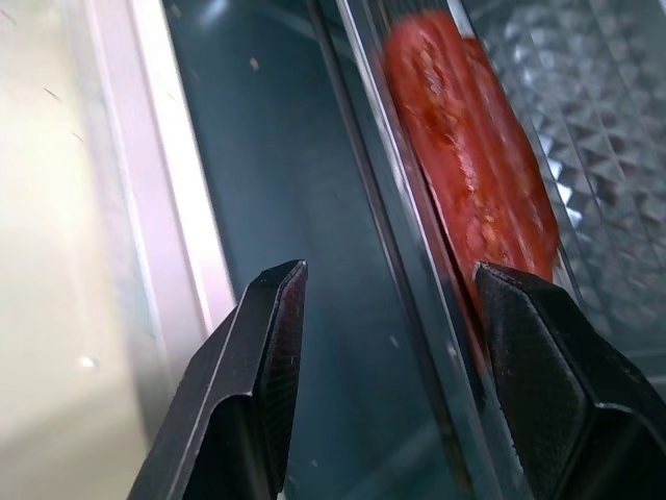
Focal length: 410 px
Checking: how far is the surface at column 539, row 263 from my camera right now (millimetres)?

~107 millimetres

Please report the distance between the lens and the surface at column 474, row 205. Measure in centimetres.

~10.5 centimetres

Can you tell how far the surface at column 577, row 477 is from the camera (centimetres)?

~6.1 centimetres

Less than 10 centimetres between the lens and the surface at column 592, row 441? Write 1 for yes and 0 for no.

1

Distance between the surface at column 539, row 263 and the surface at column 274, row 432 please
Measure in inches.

~3.2 inches

